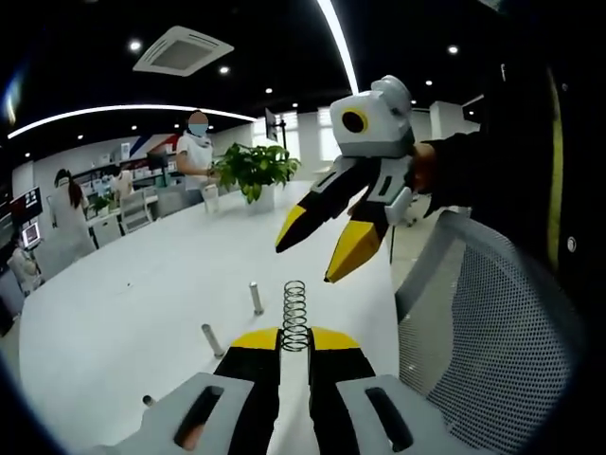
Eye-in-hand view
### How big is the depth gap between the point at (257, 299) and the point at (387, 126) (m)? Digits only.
0.15

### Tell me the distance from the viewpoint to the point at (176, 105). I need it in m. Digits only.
3.15

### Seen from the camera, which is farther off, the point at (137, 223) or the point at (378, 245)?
point at (137, 223)

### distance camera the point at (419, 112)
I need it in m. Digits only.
3.91

